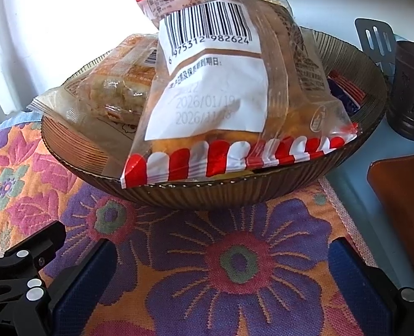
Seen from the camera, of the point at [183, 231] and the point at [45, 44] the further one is the point at [45, 44].
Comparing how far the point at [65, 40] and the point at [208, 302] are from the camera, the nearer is the point at [208, 302].
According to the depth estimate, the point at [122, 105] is 0.148 meters from the camera.
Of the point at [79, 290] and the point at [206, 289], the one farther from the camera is the point at [206, 289].
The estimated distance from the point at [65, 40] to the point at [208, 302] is 0.382 meters.
